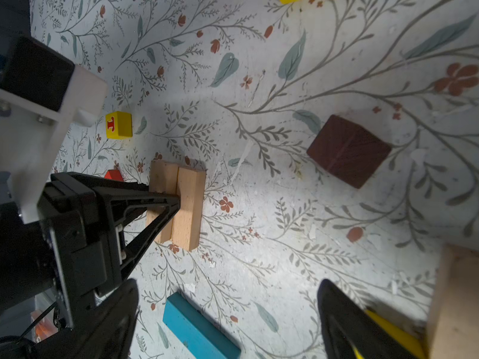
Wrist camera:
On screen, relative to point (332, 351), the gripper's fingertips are higher.
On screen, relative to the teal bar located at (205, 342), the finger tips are higher.
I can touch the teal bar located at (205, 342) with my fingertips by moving 2.0 cm left, 13.2 cm down and 4.2 cm forward.
